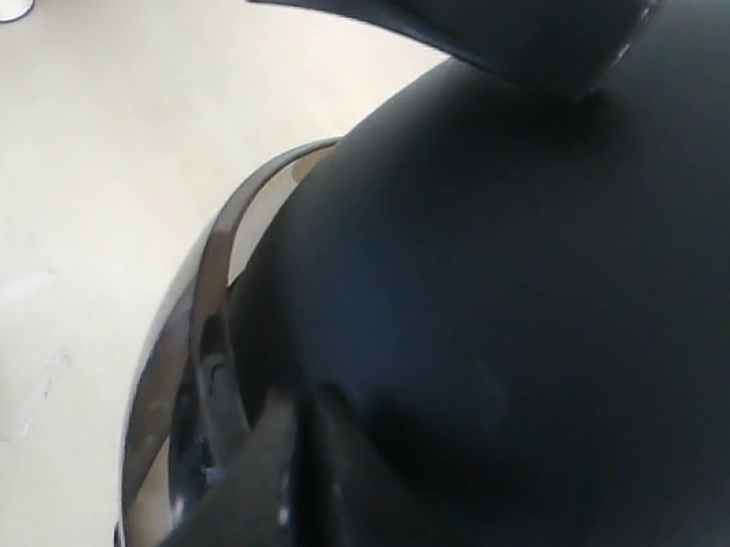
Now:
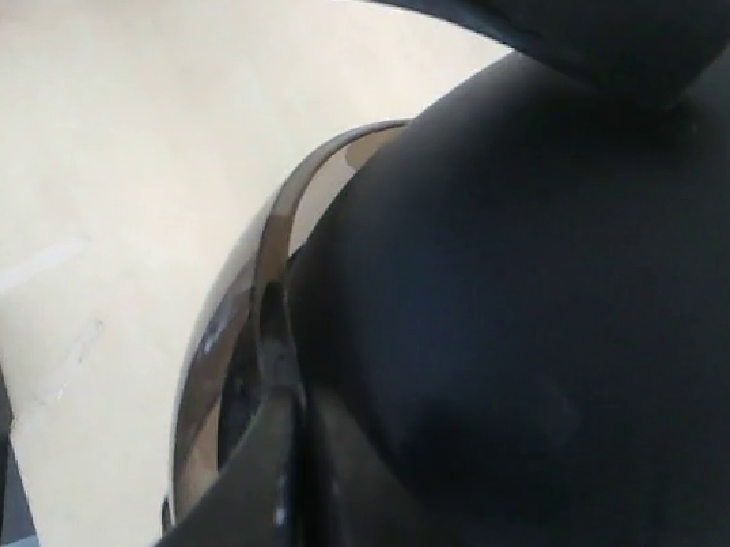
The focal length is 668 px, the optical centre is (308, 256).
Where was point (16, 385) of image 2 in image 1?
out of view
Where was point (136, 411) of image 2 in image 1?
[104, 444]
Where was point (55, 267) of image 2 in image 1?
[19, 301]
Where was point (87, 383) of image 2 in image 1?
[53, 417]
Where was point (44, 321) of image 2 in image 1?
[8, 356]
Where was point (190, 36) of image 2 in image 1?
[154, 68]
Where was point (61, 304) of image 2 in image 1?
[26, 338]
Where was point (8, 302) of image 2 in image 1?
out of view
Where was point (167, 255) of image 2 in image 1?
[134, 284]
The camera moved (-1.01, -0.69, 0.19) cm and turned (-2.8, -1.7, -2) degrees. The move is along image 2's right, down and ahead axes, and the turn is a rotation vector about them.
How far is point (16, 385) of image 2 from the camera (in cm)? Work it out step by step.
Same point in image 1: out of view, so can't triangulate
Depth ~ 49.6 cm
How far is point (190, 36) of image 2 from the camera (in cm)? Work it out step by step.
Same point in image 1: (154, 68)
Lens distortion: small
Corrected for the turn = (154, 68) rotated by (2.8, 1.7, 2) degrees = (180, 29)
Shift in x = 180 - 190 = -10 px
Pixels from centre = 180 - 308 = -128 px
Depth = (focal length * move right - pixels from centre * move ahead) / shift = (668 * (-1.01) - (-128) * 0.19) / (-10) = (-674.68 - (-24.32)) / (-10) = -650.36 / (-10) = 65.0 cm
